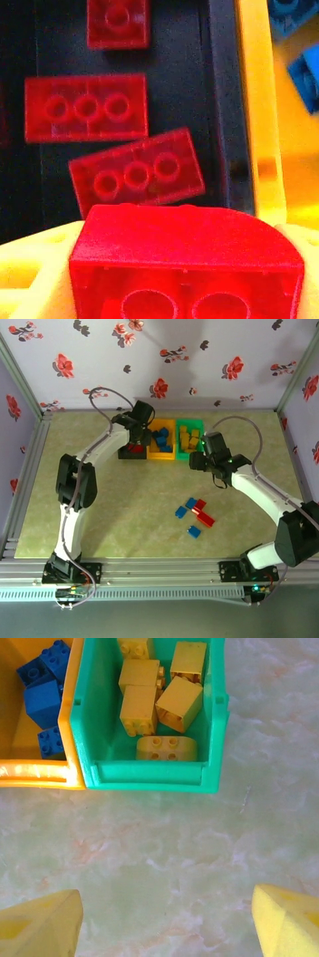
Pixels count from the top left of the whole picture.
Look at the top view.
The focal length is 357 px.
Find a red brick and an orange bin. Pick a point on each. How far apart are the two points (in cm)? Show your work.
Red brick: at (186, 267), depth: about 6.7 cm
Orange bin: at (254, 100), depth: about 12.8 cm
Difference in the image plane: about 4.2 cm
Depth difference = 12.8 - 6.7 = 6.1 cm
Total distance = sqrt(difference in the image plane^2 + depth difference^2) = sqrt(4.2^2 + 6.1^2) = 7.4 cm
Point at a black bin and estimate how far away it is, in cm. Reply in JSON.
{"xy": [213, 73], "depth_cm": 13.3}
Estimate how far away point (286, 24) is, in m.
0.186
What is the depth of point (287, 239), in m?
0.078
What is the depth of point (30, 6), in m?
0.207
